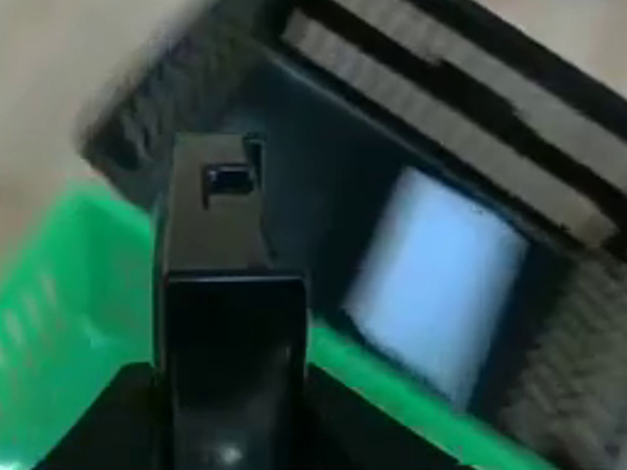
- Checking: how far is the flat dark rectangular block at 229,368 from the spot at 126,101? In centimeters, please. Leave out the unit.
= 12.8
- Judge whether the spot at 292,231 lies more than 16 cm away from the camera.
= Yes.
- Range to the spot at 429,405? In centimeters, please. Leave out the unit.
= 18.9
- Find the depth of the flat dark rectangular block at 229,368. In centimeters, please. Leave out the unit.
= 8.8
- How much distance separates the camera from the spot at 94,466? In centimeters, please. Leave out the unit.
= 7.1
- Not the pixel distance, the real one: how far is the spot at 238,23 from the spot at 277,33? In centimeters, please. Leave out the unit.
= 3.2
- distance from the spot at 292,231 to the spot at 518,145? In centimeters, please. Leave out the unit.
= 7.6
